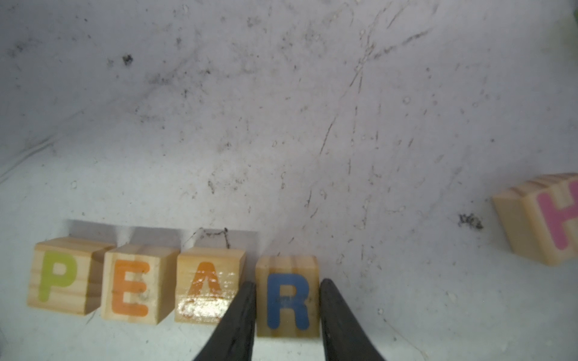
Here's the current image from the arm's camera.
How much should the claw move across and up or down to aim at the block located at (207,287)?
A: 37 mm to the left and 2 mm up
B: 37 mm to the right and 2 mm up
A

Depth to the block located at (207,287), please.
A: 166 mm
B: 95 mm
B

